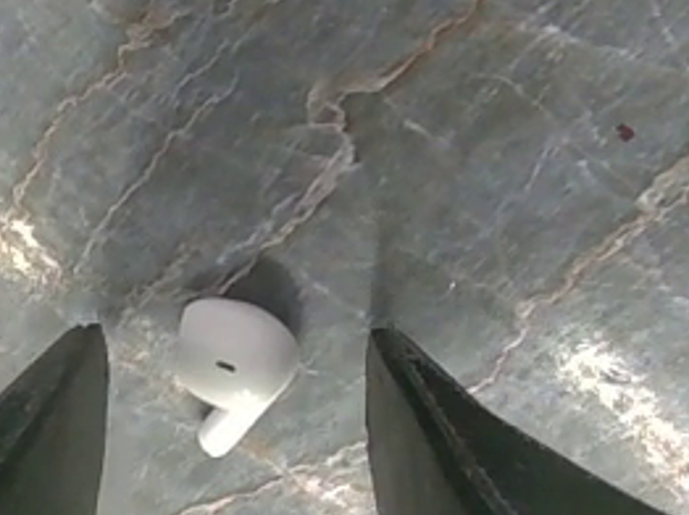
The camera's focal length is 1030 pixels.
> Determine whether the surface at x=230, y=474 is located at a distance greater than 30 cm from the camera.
no
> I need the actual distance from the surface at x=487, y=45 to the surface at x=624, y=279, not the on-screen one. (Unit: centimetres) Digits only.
4.1
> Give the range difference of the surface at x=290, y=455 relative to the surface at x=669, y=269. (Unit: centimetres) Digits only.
2.5
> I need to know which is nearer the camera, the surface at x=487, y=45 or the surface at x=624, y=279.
surface at x=487, y=45
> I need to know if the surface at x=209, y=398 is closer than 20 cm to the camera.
yes
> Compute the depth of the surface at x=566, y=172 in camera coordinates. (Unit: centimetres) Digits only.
13.6
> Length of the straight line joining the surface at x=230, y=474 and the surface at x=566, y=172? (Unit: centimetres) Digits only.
7.7
